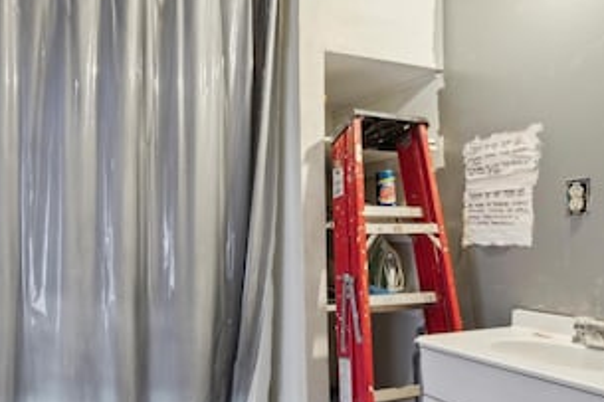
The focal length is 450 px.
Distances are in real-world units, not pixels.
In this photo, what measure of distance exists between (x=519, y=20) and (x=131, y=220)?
141 centimetres

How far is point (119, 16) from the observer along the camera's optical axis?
4.67 feet

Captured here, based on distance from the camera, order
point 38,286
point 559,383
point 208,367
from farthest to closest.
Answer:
point 208,367 → point 38,286 → point 559,383

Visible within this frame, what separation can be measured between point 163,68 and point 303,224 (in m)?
0.71

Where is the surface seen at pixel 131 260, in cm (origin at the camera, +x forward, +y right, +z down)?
(136, -55, 19)

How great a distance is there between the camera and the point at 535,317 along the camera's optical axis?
1.56m

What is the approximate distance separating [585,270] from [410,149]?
0.63 m

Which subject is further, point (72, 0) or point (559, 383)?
point (72, 0)

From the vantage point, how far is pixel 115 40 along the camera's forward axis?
55.6 inches

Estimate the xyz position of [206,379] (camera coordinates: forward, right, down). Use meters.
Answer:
(1.47, -0.34, 0.61)

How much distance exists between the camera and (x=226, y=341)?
155cm

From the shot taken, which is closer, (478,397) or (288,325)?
(478,397)

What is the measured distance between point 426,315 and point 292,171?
2.30 ft

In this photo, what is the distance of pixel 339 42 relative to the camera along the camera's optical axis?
171 cm

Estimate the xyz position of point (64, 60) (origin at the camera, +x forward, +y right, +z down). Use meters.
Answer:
(1.32, -0.75, -0.43)

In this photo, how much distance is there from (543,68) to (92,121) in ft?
4.61

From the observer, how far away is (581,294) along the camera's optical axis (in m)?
1.47

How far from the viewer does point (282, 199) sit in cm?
169

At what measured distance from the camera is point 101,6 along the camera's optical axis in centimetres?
142

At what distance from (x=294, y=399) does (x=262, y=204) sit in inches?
27.0

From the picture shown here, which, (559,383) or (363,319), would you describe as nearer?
(559,383)

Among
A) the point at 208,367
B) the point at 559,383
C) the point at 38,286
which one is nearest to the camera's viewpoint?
the point at 559,383

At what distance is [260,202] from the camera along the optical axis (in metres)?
1.59
